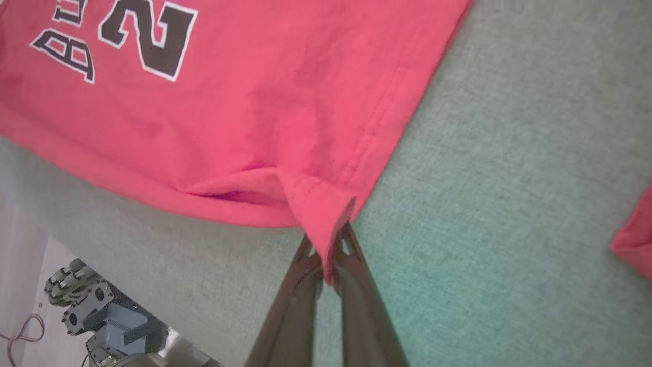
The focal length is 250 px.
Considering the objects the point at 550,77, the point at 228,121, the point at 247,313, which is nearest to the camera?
the point at 550,77

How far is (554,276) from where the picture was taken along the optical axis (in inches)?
4.51

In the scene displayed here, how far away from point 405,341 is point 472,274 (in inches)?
2.01

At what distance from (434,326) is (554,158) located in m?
0.100

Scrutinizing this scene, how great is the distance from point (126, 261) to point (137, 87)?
5.44 inches

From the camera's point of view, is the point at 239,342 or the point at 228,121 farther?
the point at 239,342

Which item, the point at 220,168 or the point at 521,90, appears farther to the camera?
the point at 220,168

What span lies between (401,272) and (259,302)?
0.094m

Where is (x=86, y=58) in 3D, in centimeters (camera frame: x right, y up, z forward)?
(-17.4, 10.6, 17.3)

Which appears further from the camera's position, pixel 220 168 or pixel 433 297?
pixel 220 168

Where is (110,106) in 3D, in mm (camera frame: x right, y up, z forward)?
(-152, 69, 172)

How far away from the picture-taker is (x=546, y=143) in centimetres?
11.3

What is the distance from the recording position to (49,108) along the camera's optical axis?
188 millimetres

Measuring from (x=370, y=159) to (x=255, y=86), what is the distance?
0.247ft

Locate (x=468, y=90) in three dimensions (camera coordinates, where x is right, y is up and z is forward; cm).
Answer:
(6.9, 5.5, 12.0)

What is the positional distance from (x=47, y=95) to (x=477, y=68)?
0.303 metres

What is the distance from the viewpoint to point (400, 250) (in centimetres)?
13.2

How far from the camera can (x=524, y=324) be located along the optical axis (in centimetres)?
11.9

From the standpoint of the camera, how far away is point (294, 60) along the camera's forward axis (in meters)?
0.132

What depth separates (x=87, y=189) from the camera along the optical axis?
0.686 feet

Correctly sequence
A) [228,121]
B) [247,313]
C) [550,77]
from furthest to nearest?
[247,313], [228,121], [550,77]

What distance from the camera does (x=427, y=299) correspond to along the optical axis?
13.1 cm

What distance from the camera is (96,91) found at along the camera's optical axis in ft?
0.572
